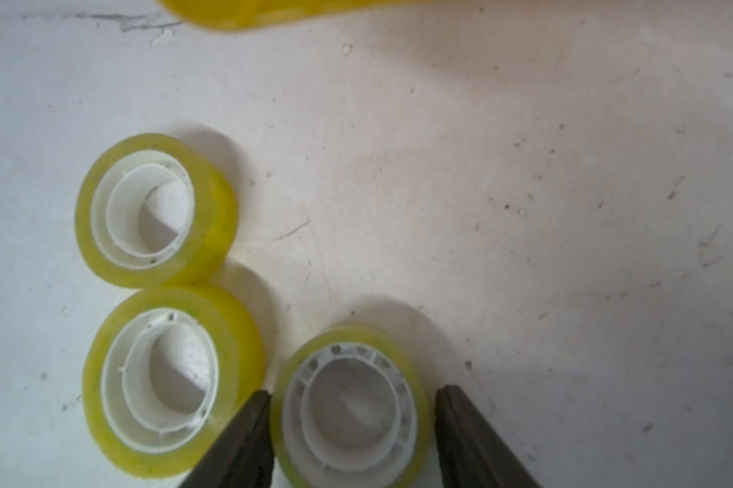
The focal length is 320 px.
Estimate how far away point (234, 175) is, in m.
0.12
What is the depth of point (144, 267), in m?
0.10
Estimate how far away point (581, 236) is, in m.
0.10
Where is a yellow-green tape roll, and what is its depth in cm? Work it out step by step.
Location: (347, 335)
Endpoints: (275, 453), (423, 387)
Size in pixels = √((423 − 275)² + (453 − 387)²) = 162 px
True size ≈ 4.2 cm
Depth = focal length × true size / size in pixels = 320 × 4.2 / 162 = 8.3 cm
